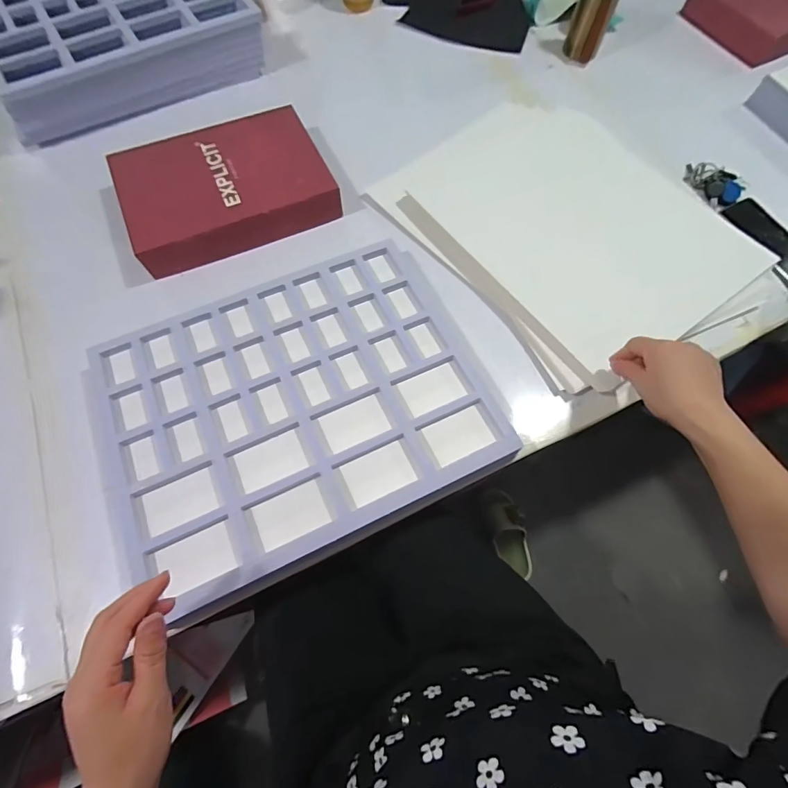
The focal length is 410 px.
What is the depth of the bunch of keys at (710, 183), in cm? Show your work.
Edges: (685, 166), (739, 201)
True span ≈ 10.7 cm
Span in the image = sqrt((739 - 685)^2 + (201 - 166)^2) = 64 px
Distance from the camera = focal length * true span / span in the image = 410 * 10.7 / 64 = 68.5 cm
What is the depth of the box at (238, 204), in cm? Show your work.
Edges: (124, 223), (326, 163)
True span ≈ 33.1 cm
Span in the image = sqrt((326 - 124)^2 + (223 - 163)^2) = 211 px
Distance from the camera = focal length * true span / span in the image = 410 * 33.1 / 211 = 64.3 cm
